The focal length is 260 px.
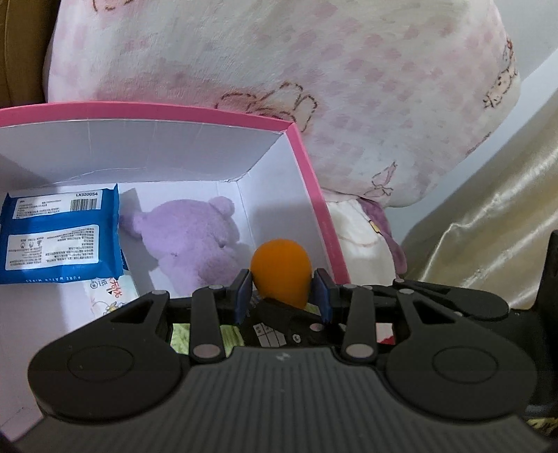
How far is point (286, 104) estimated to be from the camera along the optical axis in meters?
0.210

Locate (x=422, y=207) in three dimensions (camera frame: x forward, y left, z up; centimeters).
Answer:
(76.5, -46.4, 2.7)

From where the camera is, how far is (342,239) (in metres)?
0.351

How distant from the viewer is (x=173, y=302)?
0.089 meters

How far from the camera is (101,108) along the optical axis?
129 mm

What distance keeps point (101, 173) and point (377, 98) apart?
273 mm

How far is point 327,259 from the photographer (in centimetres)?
19.4

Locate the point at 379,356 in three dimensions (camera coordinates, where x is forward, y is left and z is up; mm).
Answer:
(58, -26, -38)

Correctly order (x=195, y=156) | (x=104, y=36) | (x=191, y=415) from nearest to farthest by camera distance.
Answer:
(x=191, y=415), (x=104, y=36), (x=195, y=156)

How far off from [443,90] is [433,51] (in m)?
0.063

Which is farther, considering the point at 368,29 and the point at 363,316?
the point at 368,29

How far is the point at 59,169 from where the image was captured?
6.21 inches

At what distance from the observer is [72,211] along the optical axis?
0.518ft

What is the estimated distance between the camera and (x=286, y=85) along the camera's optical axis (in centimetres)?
19.3

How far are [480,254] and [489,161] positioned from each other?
0.276 m

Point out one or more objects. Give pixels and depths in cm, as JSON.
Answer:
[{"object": "pink box", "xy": [315, 194], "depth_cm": 20.5}, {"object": "orange ball", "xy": [280, 272], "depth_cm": 14.1}, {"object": "purple plush toy", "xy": [195, 240], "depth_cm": 20.3}, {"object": "white tissue pack", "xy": [111, 291], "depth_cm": 16.6}, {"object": "blue wipes pack", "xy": [59, 233], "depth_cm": 14.6}]

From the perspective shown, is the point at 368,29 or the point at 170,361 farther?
the point at 368,29

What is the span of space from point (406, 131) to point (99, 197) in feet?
1.100
